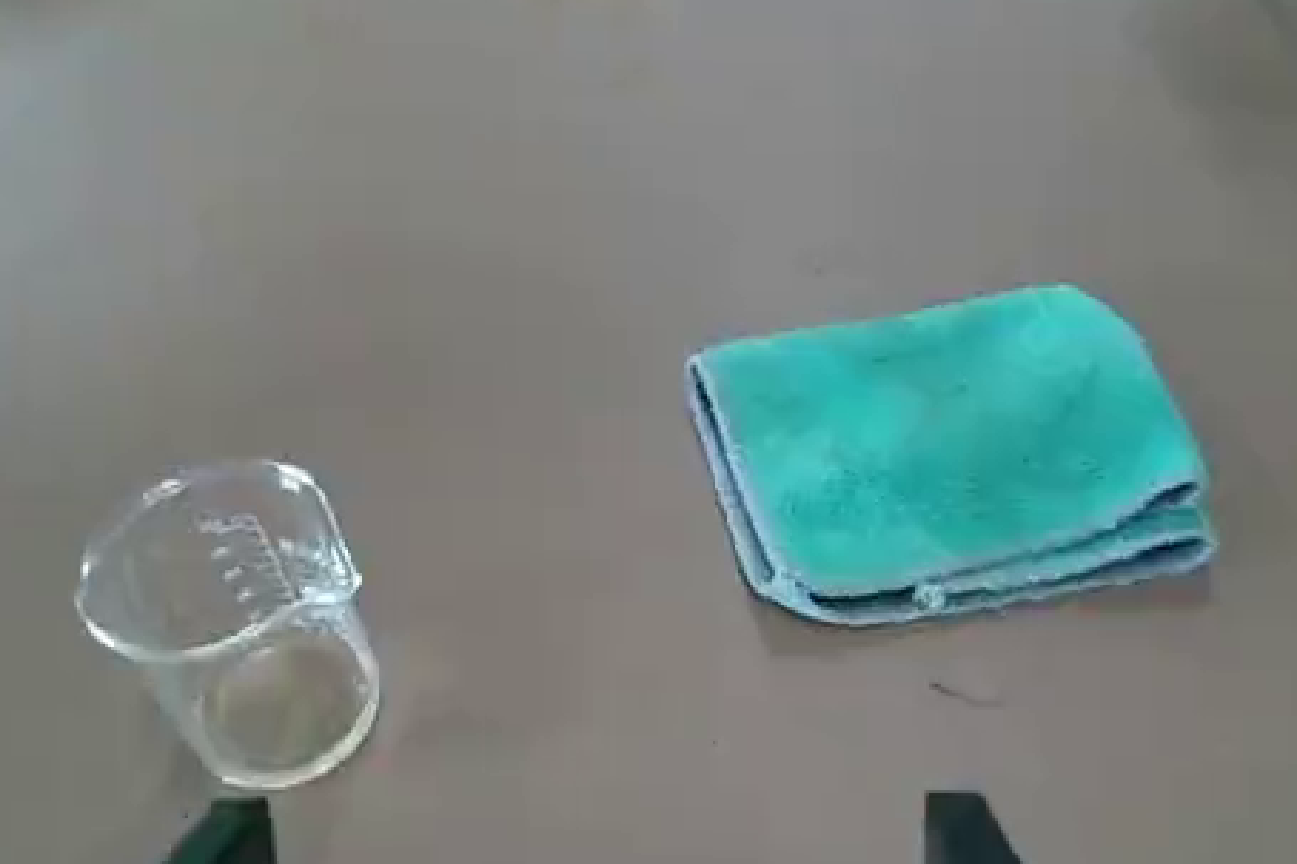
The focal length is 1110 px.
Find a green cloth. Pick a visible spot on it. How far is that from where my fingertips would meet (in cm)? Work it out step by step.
Where the fingertips would meet: at (610, 799), depth ≈ 15.6 cm
Green cloth: at (987, 451), depth ≈ 34.9 cm
Ahead = object depth − fingertip depth = 34.9 − 15.6 = 19.3 cm
Right of the fingertips ≈ 10.9 cm
Down from the fingertips ≈ -4.2 cm
Straight-line distance = √(ahead² + right² + down²) = √(19.3² + 10.9² + (-4.2)²) = 22.6 cm
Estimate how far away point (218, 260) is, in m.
0.454
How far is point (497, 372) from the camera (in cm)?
40.5
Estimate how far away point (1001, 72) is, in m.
0.544
